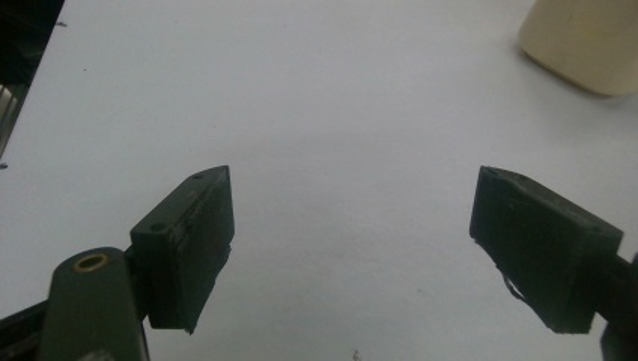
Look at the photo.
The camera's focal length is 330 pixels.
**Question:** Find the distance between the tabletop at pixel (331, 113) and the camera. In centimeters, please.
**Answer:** Close to 19.1 cm.

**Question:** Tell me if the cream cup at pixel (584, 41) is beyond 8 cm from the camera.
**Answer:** yep

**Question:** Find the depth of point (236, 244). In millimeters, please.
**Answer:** 143 mm.

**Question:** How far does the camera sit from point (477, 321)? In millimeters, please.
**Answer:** Around 130 mm.

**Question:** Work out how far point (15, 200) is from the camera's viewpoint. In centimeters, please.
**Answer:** 14.9 cm, roughly.

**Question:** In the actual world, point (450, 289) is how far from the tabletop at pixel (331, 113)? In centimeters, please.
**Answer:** They're about 11.2 cm apart.

